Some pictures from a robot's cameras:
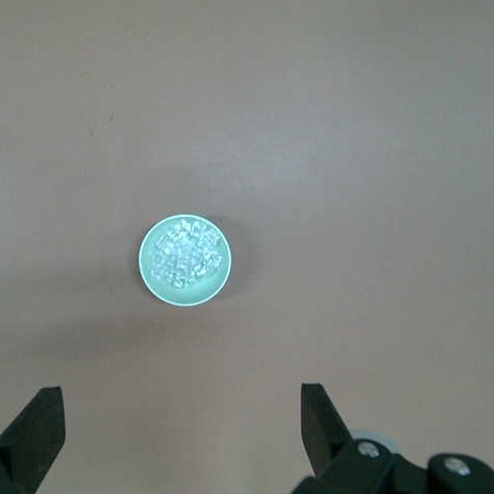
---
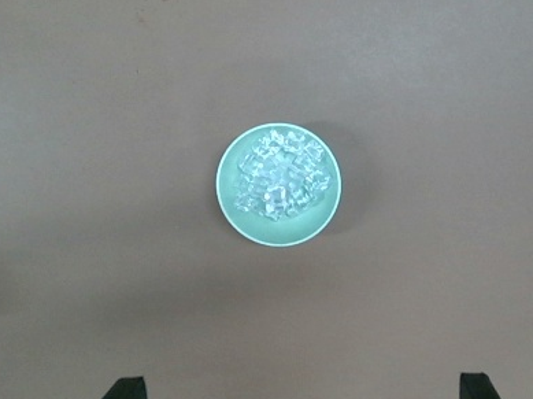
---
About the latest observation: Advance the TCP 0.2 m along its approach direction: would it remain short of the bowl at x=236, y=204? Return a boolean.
true
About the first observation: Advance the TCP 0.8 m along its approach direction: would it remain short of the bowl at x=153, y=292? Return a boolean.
false
